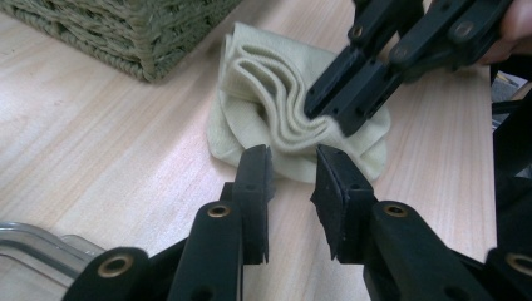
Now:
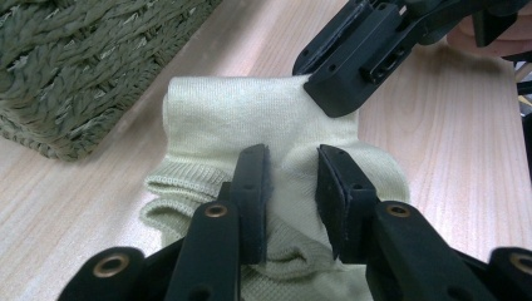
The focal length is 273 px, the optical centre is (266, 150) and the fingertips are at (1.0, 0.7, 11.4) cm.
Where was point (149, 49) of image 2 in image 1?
[206, 10]
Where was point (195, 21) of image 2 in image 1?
out of view
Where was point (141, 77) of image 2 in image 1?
[198, 31]
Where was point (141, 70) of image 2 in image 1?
[199, 26]
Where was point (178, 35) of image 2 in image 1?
[225, 6]
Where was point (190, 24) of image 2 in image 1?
out of view
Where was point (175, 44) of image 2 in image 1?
[221, 13]
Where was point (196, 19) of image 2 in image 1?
out of view
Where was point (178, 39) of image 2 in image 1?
[224, 9]
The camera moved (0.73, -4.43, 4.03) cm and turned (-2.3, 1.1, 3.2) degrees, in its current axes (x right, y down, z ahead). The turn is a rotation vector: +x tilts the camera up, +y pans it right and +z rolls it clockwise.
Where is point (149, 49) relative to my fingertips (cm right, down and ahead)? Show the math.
Same point in image 1: (206, 10)
Lens distortion: small
With the camera's turn undone = (206, 10) rotated by (2.3, -1.1, -3.2) degrees = (191, -1)
Parallax in y = -1 - 49 = -50 px
Pixels from centre = -1 - 150 = -151 px
Depth = (focal length * move down - pixels from centre * move ahead) / parallax = (273 * (-4.43) - (-151) * 4.03) / (-50) = (-1209.39 - (-608.53)) / (-50) = -600.86 / (-50) = 12.0 cm
Right of the camera = (x - centre x) * depth / focal length = (149 - 266) * 12.0 / 273 = -5.1 cm
Down from the camera = (y - centre y) * depth / focal length = (49 - 150) * 12.0 / 273 = -4.4 cm
From the fingertips = (right, down, depth) - fingertips = (-5.1, -4.4, 12.0) - (1.0, 0.7, 11.4) = (-6.1, -5.1, 0.6) cm
Is that point where the fingertips would close? no
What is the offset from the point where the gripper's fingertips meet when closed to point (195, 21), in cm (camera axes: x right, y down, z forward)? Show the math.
Same point in image 1: out of view, so can't triangulate
Estimated depth: about 14.7 cm
Right of the camera = (x - centre x) * depth / focal length = (195 - 266) * 14.7 / 273 = -3.8 cm
Down from the camera = (y - centre y) * depth / focal length = (21 - 150) * 14.7 / 273 = -6.9 cm
From the fingertips = (right, down, depth) - fingertips = (-3.8, -6.9, 14.7) - (1.0, 0.7, 11.4) = (-4.8, -7.6, 3.3) cm
Is that point where the fingertips would close? no
